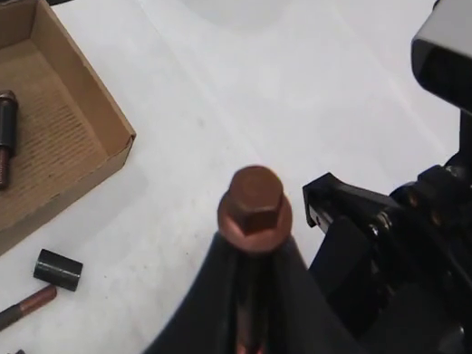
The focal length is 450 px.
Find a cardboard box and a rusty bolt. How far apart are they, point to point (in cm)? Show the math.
Cardboard box: pixel (76, 137), depth ≈ 38.2 cm
Rusty bolt: pixel (255, 213), depth ≈ 9.7 cm
Gap across the image ≈ 14.8 cm
Depth gap = 38.2 − 9.7 = 28.5 cm
Straight-line distance = √(gap across the image² + depth gap²) = √(14.8² + 28.5²) = 32.1 cm
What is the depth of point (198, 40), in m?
0.52
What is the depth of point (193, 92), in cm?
47.1
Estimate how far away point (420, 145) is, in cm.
58.9
